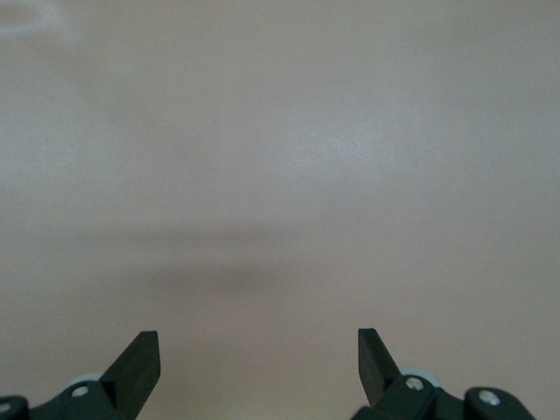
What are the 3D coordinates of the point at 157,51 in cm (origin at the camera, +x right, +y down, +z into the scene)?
(-23.1, -29.8, 62.5)

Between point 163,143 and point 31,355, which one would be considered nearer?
point 163,143

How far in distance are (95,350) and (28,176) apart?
1.222 ft

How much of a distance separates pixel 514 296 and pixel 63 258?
2.913 ft

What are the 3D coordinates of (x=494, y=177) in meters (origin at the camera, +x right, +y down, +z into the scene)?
(0.397, -0.064, 0.626)

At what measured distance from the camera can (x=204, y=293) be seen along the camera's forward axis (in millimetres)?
666

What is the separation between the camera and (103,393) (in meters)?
0.109

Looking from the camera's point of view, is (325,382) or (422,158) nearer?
(422,158)

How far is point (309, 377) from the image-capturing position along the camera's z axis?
26.60 inches

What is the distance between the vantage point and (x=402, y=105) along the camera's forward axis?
619 mm

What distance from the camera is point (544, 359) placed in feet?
2.155

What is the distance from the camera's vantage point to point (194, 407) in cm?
68.9

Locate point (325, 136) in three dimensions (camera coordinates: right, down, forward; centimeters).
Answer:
(8.0, -13.9, 63.0)

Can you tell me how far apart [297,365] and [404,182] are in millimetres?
415

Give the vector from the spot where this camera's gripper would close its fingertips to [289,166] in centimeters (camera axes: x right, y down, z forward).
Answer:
(2.4, -14.4, 47.4)

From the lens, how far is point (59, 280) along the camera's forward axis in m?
0.673

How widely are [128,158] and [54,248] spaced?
0.235m

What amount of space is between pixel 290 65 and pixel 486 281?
1.818ft

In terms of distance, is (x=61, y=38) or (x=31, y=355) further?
(x=31, y=355)

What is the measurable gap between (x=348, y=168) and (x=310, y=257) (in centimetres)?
18.5

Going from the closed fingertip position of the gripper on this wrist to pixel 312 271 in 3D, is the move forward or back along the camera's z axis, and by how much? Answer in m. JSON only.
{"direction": "forward", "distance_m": 0.492}

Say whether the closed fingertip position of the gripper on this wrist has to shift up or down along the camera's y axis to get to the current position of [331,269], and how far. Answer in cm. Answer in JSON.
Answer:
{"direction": "down", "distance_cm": 5.1}

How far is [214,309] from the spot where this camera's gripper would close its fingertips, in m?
0.537

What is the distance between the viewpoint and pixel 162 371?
0.682m

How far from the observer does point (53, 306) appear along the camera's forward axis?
0.678m
